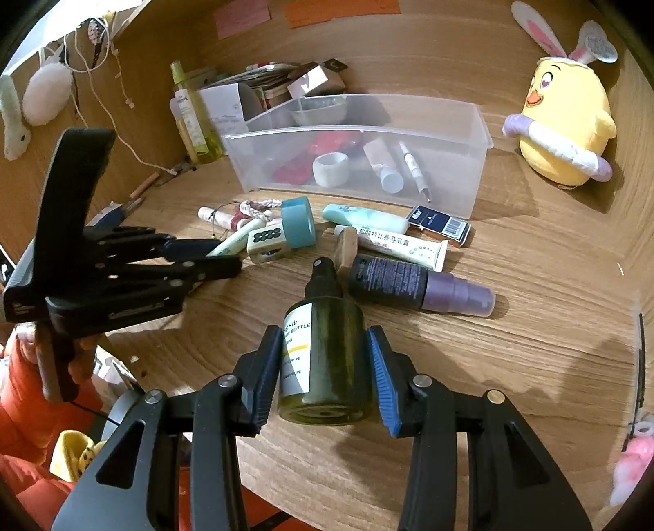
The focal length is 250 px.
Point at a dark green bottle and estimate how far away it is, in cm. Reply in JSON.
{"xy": [325, 377], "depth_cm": 8.6}
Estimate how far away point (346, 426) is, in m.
0.11
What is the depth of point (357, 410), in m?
0.09
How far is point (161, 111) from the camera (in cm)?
38.3
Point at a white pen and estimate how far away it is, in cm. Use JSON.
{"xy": [409, 159], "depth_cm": 17.6}
